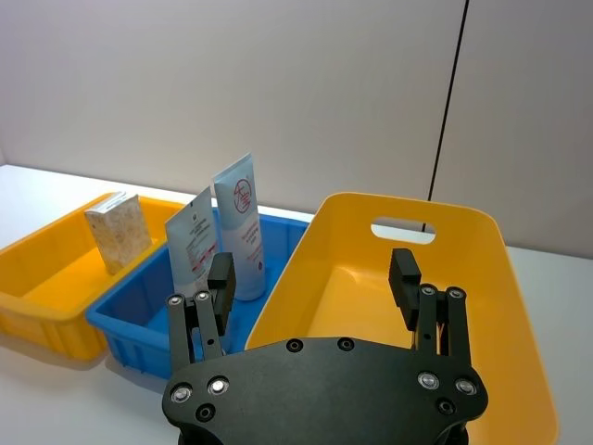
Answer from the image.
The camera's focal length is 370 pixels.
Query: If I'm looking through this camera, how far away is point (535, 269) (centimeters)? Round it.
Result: About 52 centimeters.
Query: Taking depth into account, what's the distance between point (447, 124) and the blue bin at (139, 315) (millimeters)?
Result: My estimate is 470 millimeters.
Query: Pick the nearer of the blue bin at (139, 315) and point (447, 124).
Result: The blue bin at (139, 315) is closest.
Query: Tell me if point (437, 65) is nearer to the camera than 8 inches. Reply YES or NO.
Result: NO.
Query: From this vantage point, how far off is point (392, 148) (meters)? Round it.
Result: Estimated at 0.55 meters.
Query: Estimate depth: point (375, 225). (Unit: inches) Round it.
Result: Estimated at 25 inches.
